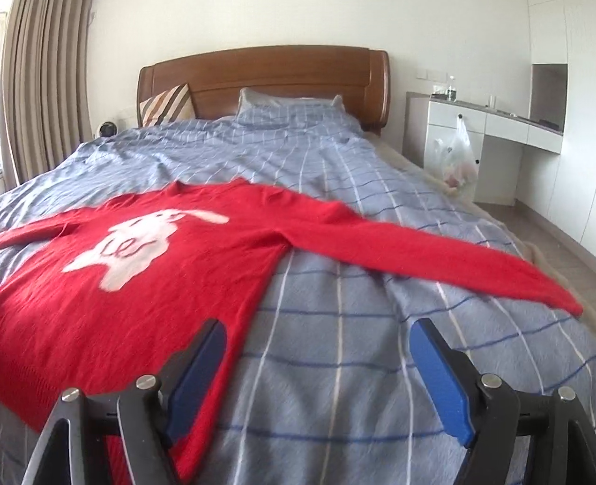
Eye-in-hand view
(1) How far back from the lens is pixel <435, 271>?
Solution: ~0.25 metres
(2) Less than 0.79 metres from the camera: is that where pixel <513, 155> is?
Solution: No
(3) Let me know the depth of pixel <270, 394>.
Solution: ~0.15 metres
